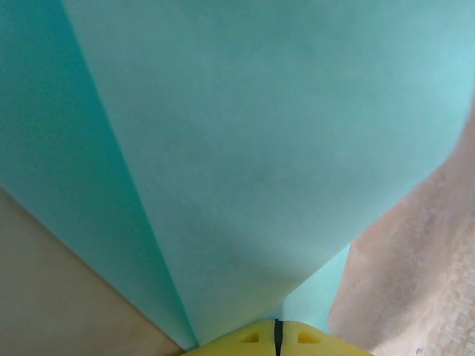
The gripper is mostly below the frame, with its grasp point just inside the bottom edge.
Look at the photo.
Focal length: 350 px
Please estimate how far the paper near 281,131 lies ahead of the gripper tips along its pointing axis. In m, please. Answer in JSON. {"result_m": 0.012}
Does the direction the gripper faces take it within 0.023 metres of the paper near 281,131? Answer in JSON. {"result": false}
